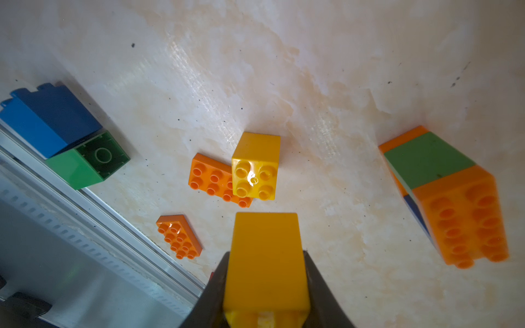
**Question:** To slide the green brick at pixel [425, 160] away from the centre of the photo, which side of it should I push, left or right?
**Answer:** left

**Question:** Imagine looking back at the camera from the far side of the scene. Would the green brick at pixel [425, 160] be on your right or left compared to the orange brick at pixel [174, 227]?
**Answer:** left

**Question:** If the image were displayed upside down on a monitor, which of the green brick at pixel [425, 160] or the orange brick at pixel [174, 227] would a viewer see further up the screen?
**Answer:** the orange brick

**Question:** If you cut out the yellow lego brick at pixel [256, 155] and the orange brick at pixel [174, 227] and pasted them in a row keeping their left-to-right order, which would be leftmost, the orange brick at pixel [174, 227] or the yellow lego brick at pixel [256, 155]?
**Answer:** the orange brick

